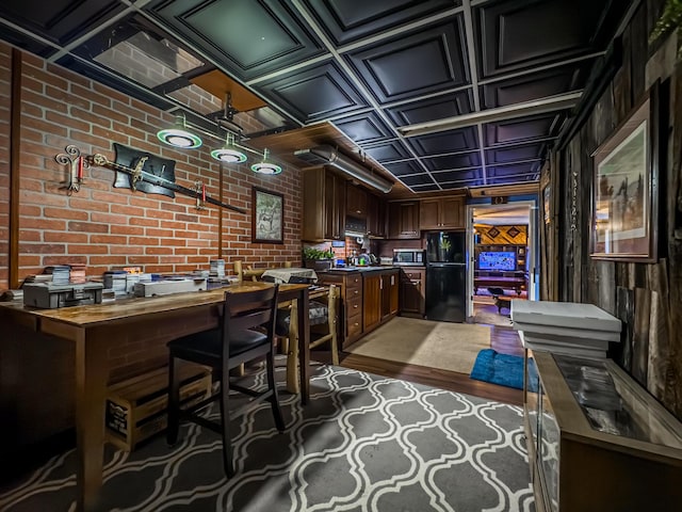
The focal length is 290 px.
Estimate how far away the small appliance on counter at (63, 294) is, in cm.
133.1
